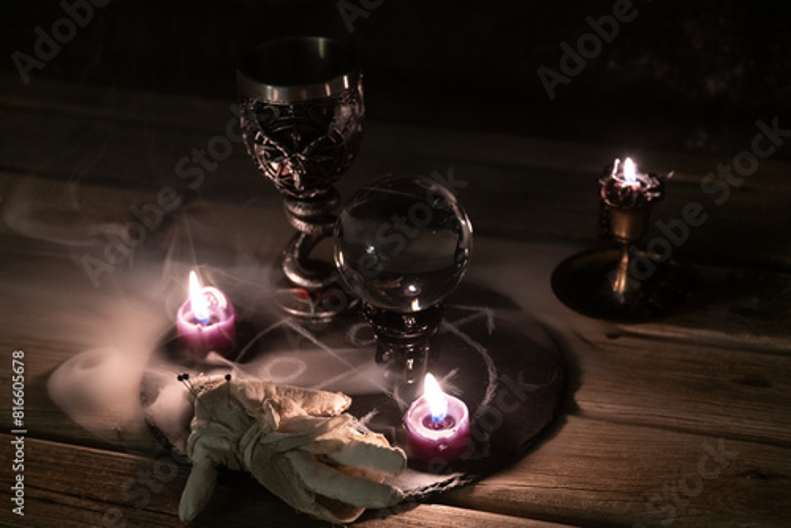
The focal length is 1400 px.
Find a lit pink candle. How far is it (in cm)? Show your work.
Pixel: (437, 424)
Edge pixels: (431, 375), (440, 459)
Apparent size = √((440 − 431)² + (459 − 375)²) = 84 px
True size ≈ 4.4 cm
Distance from the camera = focal length × true size ÷ apparent size = 1400 × 4.4 ÷ 84 = 73.3 cm
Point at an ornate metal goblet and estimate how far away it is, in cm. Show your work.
Pixel: (304, 147)
Edge pixels: (295, 37), (314, 318)
Apparent size = √((314 − 295)² + (318 − 37)²) = 282 px
True size ≈ 16.4 cm
Distance from the camera = focal length × true size ÷ apparent size = 1400 × 16.4 ÷ 282 = 81.4 cm
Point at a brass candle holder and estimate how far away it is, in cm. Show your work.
Pixel: (624, 256)
Edge pixels: (619, 320), (632, 162)
Apparent size = √((632 − 619)² + (320 − 162)²) = 159 px
True size ≈ 9.7 cm
Distance from the camera = focal length × true size ÷ apparent size = 1400 × 9.7 ÷ 159 = 85.4 cm
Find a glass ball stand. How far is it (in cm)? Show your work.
Pixel: (402, 267)
Edge pixels: (402, 174), (402, 399)
Apparent size = 399 − 174 = 225 px
True size ≈ 12.2 cm
Distance from the camera = focal length × true size ÷ apparent size = 1400 × 12.2 ÷ 225 = 75.9 cm
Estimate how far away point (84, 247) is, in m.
0.941
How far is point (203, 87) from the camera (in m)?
1.161
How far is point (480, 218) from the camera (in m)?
0.953
